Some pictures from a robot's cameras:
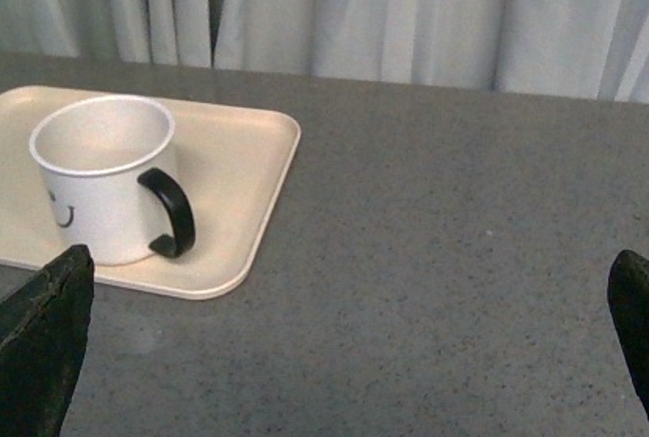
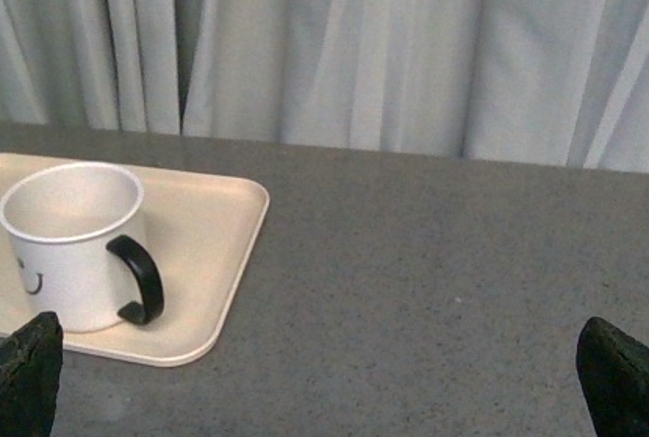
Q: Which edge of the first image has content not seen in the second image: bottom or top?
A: Bottom
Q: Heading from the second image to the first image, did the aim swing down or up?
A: Down
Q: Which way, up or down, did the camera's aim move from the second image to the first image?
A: Down
